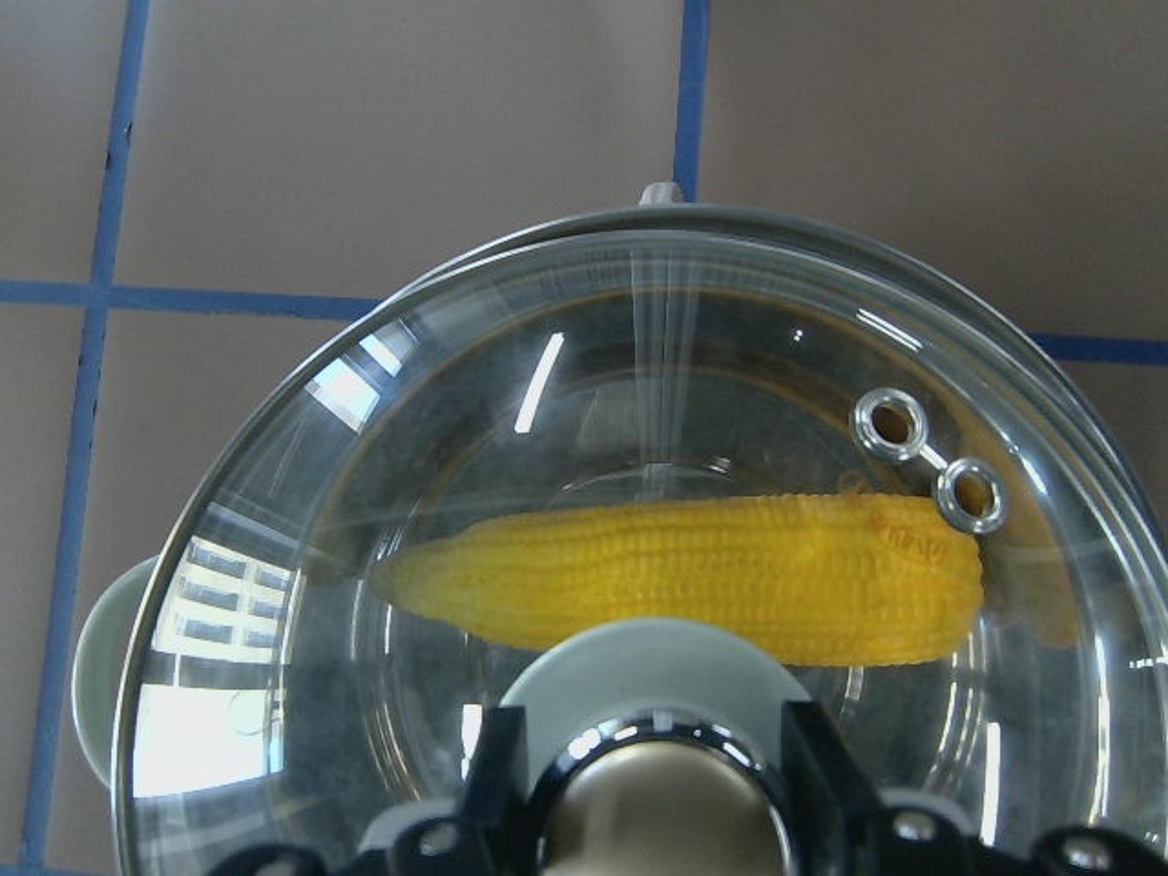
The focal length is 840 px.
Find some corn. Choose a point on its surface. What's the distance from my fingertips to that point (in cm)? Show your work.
Where the fingertips would meet: pixel (652, 749), depth ≈ 16.0 cm
Corn: pixel (858, 579), depth ≈ 23.5 cm
Forward = object depth - fingertip depth = 23.5 - 16.0 = 7.5 cm
Right of the fingertips ≈ 6.3 cm
Down from the fingertips ≈ -1.9 cm
Total distance = sqrt(forward^2 + right^2 + down^2) = sqrt(7.5^2 + 6.3^2 + (-1.9)^2) = 10.0 cm
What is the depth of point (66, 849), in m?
0.334
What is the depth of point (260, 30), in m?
0.364
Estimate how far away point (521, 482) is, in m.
0.276
